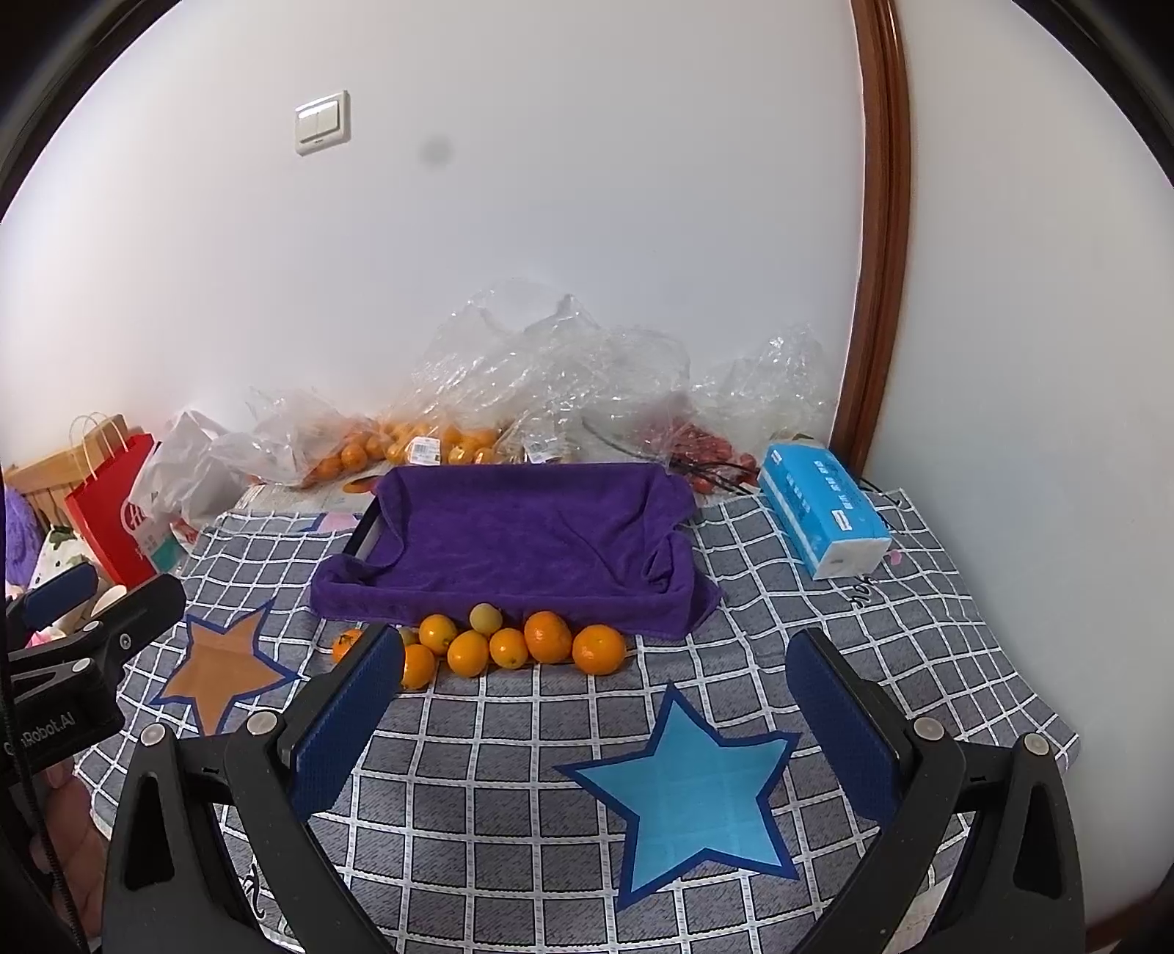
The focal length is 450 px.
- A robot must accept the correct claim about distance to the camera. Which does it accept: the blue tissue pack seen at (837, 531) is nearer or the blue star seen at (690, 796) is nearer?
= the blue star is nearer
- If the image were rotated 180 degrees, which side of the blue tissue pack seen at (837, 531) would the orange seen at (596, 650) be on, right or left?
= right
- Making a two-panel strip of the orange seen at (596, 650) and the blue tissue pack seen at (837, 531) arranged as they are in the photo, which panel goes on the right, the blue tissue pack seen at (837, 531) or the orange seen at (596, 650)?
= the blue tissue pack
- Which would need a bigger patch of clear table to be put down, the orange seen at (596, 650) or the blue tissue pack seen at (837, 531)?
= the blue tissue pack
